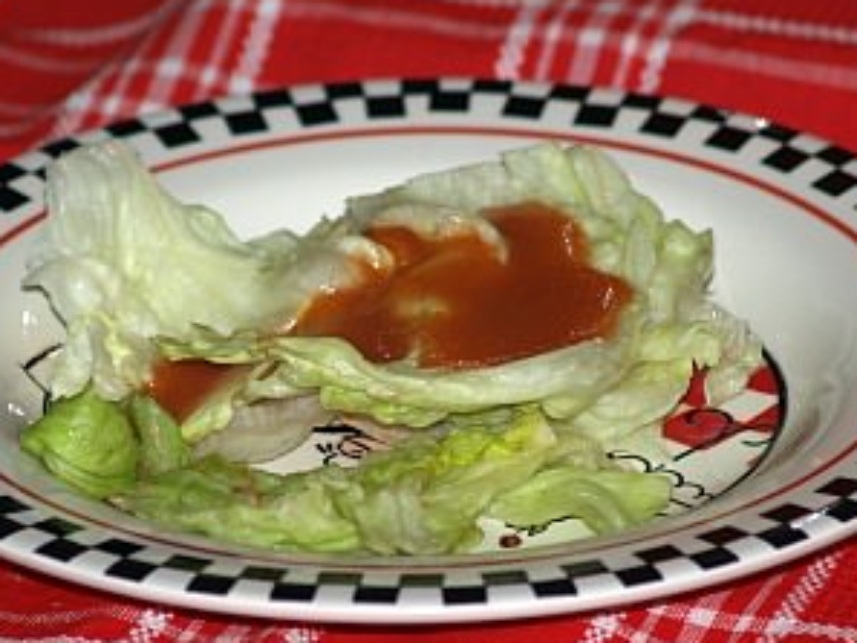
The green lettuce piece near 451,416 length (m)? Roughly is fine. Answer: 0.13
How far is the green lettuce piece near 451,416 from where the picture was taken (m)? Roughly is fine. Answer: 0.69
